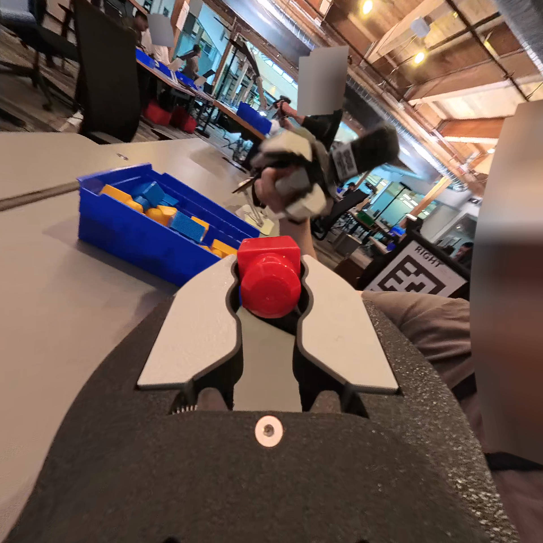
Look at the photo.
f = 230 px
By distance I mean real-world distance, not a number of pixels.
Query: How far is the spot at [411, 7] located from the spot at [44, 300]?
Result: The distance is about 5.475 metres.
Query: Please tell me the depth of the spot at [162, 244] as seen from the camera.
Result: Roughly 0.356 metres.
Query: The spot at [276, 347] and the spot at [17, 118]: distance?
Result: Looks like 2.627 metres.
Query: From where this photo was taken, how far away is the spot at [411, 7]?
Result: 3.337 metres from the camera.
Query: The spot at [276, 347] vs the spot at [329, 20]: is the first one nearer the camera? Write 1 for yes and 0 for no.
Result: 1
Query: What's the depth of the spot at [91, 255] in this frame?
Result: Roughly 0.353 metres.
